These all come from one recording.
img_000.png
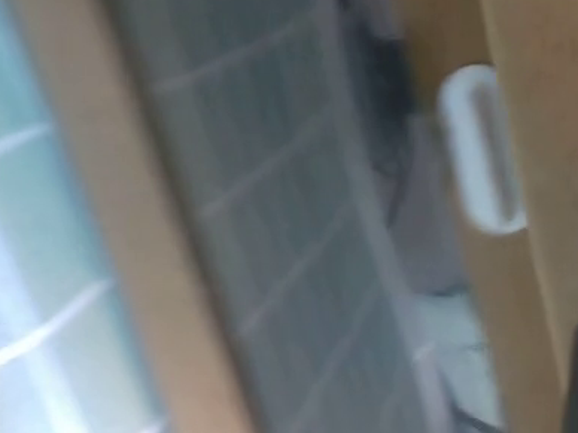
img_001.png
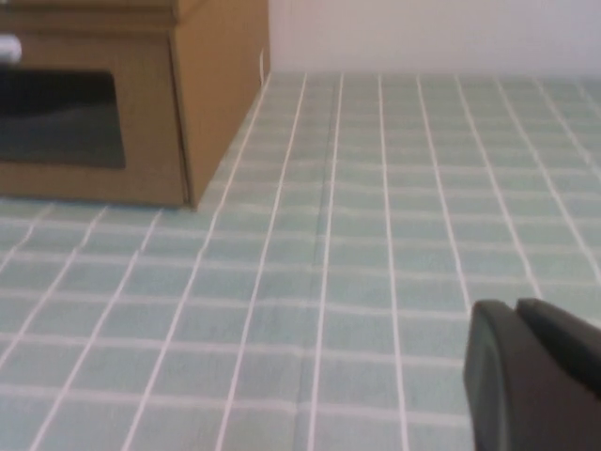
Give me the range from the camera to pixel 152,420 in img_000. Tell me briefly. Maybe 283mm.
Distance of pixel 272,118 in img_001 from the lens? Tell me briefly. Around 640mm.
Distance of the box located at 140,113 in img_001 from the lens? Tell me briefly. Approximately 439mm.
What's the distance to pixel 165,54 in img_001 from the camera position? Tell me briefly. I'd say 412mm.
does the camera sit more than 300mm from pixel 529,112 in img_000 no
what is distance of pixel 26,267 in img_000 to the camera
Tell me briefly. 249mm from the camera.
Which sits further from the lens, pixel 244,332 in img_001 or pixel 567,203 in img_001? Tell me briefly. Pixel 567,203 in img_001.
